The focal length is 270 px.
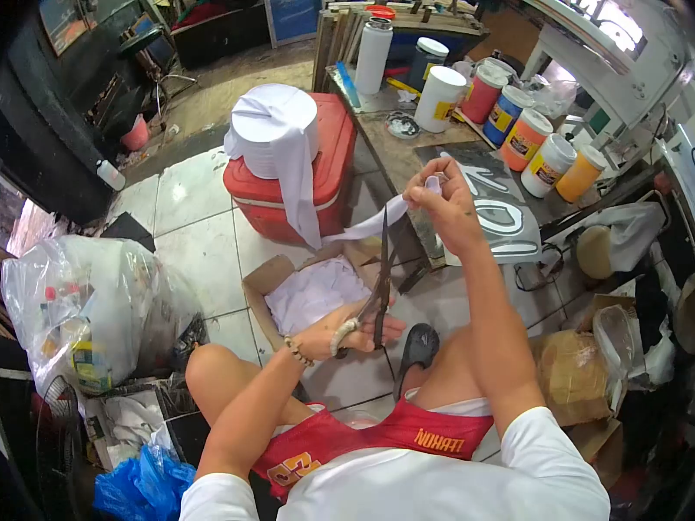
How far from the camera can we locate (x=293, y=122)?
0.509 metres

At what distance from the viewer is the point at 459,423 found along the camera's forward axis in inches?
15.61

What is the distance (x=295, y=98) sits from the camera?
54.4 cm

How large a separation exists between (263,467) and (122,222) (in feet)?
3.889

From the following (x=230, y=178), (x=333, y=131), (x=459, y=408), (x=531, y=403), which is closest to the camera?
(x=531, y=403)

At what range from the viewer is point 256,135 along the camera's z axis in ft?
1.669

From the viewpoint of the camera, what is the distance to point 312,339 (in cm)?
35.5

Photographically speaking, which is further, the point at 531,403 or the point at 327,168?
the point at 327,168

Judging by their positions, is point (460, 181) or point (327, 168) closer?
point (460, 181)

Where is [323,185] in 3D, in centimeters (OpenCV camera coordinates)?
(-6.0, -18.4, 63.8)

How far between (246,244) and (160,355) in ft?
1.642

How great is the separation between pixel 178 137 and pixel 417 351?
60.98 inches

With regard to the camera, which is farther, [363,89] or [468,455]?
[363,89]

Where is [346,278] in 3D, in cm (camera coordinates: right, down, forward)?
(-0.3, 5.3, 77.6)

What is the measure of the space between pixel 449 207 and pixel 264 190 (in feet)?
1.582

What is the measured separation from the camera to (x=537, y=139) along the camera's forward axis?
18.50 inches

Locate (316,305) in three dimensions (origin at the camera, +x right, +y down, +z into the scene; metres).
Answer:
(-0.083, 0.121, 0.708)

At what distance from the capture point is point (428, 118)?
602 mm

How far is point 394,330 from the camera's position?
0.430 meters

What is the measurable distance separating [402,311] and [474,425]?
0.486m

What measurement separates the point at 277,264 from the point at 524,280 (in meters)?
0.879

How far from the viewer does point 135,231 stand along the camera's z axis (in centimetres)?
89.0

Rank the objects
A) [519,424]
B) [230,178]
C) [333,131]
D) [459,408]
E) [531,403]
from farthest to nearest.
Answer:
[333,131], [230,178], [459,408], [531,403], [519,424]
